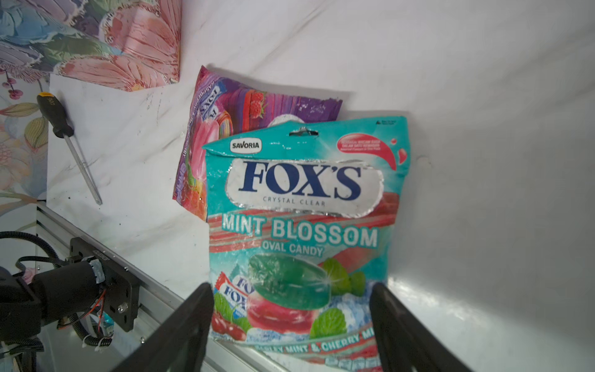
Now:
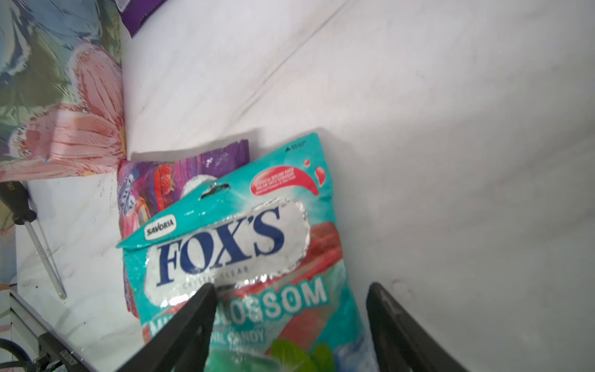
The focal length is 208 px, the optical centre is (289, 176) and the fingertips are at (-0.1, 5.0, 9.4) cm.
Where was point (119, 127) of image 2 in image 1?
[177, 41]
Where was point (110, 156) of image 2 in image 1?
[168, 65]
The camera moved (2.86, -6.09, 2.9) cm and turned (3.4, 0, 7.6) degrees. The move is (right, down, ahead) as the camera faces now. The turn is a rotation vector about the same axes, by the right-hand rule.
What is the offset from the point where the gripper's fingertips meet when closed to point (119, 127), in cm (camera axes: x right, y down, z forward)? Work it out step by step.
Same point in image 1: (177, 41)
Lens distortion: small, but non-square pixels can throw off triangulation
Depth by eye ≈ 20.0 cm
Right of the camera ≈ -16.4 cm
Down from the camera ≈ -4.3 cm
From the fingertips = (right, down, depth) − fingertips = (-16.4, -4.3, 20.0) − (-0.1, 5.0, 9.4) = (-16.3, -9.3, 10.6) cm
Is that point where the fingertips would close? no
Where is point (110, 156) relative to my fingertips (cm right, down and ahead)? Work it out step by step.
Same point in image 1: (168, 65)
Lens distortion: small, but non-square pixels can throw off triangulation
Depth by eye ≈ 19.4 cm
Right of the camera ≈ -16.7 cm
Down from the camera ≈ -1.7 cm
From the fingertips = (right, down, depth) − fingertips = (-16.7, -1.7, 19.4) − (-0.1, 5.0, 9.4) = (-16.6, -6.7, 10.0) cm
Is that point where the fingertips would close? no
